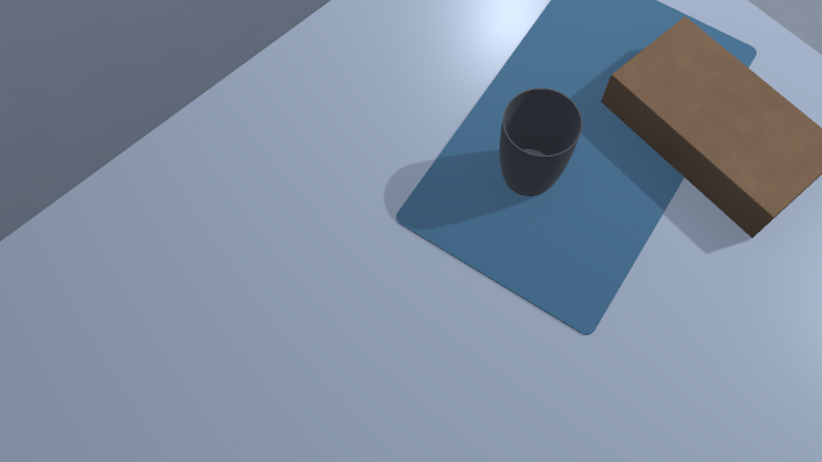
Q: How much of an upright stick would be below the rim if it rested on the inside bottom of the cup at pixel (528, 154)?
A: 0.104 metres.
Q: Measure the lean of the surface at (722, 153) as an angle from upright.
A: 90 degrees.
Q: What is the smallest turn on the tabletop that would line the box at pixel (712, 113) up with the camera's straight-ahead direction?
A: 38 degrees.
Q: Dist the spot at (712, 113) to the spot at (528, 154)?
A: 0.213 metres.
